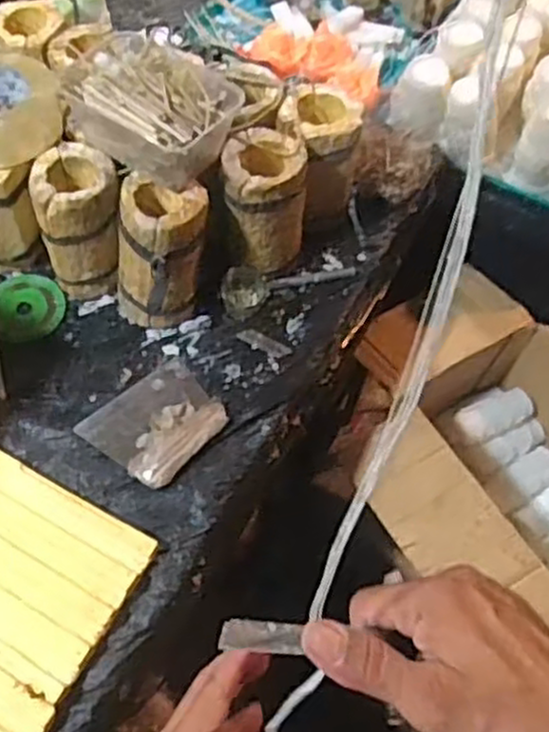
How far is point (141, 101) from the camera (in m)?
0.734
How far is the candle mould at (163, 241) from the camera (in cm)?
80.4
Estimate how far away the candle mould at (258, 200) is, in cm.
84.0
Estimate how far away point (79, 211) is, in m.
0.785
